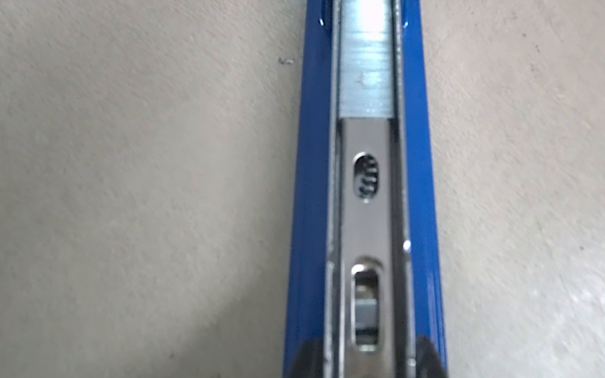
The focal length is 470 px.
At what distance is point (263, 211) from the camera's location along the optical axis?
0.128 metres

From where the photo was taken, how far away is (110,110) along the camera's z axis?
0.439 feet

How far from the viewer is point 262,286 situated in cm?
12.5

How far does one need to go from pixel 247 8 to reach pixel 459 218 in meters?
0.084

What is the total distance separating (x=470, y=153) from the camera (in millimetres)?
131

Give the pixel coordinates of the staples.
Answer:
(366,48)

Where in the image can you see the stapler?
[420,139]

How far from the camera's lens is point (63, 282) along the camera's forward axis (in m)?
0.126

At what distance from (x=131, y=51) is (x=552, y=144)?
0.406 ft

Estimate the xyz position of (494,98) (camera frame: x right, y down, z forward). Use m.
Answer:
(0.057, -0.025, 0.134)

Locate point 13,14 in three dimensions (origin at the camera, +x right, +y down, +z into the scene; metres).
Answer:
(-0.081, -0.047, 0.139)

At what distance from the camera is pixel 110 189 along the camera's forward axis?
130mm

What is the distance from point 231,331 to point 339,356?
1.70 inches

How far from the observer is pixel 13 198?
13.0cm

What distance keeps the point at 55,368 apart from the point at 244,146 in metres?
0.062

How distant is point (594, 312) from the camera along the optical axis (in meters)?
0.123
